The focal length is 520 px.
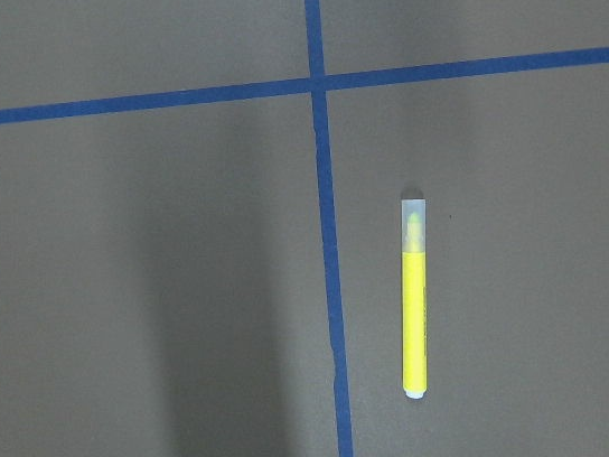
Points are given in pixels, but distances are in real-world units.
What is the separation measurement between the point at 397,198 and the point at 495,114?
0.085 m

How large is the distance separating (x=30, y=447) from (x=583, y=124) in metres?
0.455

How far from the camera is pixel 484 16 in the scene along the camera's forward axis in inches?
13.51

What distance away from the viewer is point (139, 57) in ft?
1.193

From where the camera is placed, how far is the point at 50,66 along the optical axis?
14.53 inches

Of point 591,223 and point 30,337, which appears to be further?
point 30,337

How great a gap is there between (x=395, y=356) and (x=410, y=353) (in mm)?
11

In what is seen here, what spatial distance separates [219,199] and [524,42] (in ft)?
0.757

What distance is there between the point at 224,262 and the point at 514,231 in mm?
200

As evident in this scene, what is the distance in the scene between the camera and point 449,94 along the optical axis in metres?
0.347

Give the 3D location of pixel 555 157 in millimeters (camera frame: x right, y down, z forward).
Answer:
(167, -47, 344)

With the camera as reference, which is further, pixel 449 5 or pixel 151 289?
pixel 151 289

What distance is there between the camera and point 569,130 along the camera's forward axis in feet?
1.123

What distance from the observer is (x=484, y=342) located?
0.353 m

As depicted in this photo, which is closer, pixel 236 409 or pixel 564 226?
pixel 564 226

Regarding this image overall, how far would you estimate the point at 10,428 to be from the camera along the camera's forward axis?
384 millimetres

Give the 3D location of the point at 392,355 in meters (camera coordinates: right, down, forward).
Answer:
(0.061, 0.088, 0.359)

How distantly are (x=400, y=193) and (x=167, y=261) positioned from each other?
17.1 centimetres

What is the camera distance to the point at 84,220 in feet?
1.221

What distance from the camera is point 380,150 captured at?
353 mm

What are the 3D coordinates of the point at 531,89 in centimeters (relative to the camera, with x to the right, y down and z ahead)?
(15.1, -9.3, 34.3)
